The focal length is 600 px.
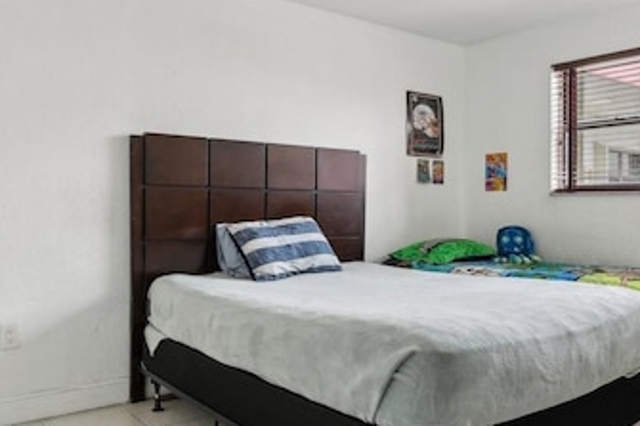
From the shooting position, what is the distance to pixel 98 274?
124 inches

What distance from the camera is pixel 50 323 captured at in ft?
9.89

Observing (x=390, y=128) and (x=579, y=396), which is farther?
(x=390, y=128)

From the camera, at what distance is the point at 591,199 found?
4.12 metres

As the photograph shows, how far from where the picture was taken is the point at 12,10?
290cm

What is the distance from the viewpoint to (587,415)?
221 cm

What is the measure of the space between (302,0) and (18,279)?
7.86ft

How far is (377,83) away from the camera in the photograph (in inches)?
173

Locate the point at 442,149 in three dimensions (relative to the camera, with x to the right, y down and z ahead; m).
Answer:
(0.98, -0.51, 4.80)

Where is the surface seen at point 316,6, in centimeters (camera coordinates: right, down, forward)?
(-3, -138, 400)

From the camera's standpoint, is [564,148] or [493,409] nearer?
[493,409]

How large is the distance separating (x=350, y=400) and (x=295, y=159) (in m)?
2.24

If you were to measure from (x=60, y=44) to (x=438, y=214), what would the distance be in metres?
3.00

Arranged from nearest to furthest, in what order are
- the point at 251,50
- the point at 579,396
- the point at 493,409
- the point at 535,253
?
the point at 493,409 < the point at 579,396 < the point at 251,50 < the point at 535,253

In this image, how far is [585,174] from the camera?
13.9 ft

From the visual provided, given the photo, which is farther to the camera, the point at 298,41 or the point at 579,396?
the point at 298,41

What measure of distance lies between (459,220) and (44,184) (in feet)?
10.5

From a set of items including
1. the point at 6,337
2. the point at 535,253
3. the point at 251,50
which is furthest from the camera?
the point at 535,253

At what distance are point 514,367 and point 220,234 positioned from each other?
1961mm

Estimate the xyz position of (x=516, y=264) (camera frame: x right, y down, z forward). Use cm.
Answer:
(131, 34, 399)

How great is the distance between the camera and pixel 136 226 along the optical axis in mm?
3221

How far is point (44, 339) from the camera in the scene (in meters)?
3.00

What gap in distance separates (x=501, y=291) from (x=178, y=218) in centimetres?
177
